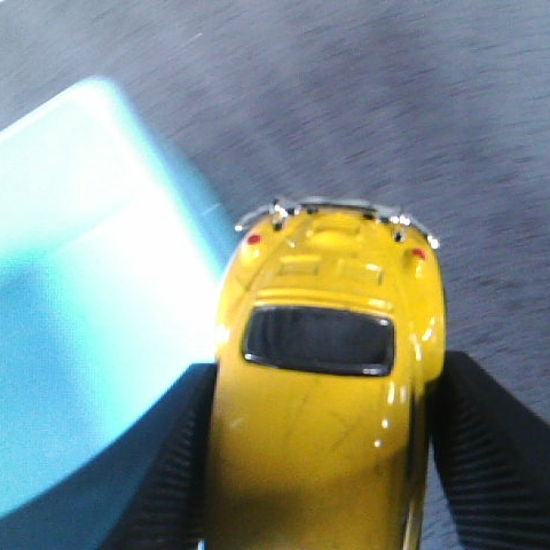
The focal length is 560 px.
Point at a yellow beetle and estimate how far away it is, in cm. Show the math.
Pixel: (332, 314)
Edge pixels: (219, 370), (432, 384)
Size in the image = √((432 − 219)² + (384 − 370)²) = 213 px
True size ≈ 4.1 cm
Distance = focal length × true size / size in the image = 560 × 4.1 / 213 = 10.8 cm
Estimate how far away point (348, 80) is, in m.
0.344
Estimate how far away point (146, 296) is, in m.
0.333
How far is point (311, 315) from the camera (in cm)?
10.2
